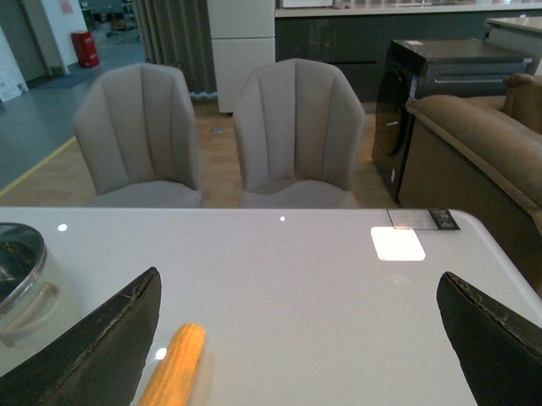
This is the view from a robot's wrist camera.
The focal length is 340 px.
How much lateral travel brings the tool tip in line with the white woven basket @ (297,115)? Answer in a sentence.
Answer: I don't see a white woven basket.
